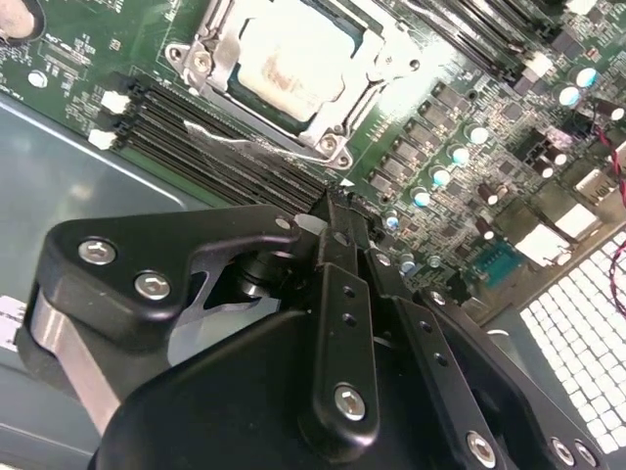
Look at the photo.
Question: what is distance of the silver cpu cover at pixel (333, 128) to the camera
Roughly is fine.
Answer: approx. 19 centimeters

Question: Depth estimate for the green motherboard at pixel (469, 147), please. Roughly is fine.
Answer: approx. 20 centimeters

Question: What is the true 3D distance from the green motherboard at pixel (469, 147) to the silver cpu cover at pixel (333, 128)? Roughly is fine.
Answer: approx. 7 centimeters

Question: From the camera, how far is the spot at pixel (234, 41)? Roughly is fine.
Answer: approx. 17 centimeters

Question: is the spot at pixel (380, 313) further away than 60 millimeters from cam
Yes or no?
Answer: yes

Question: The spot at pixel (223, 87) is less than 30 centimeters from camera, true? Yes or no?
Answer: yes

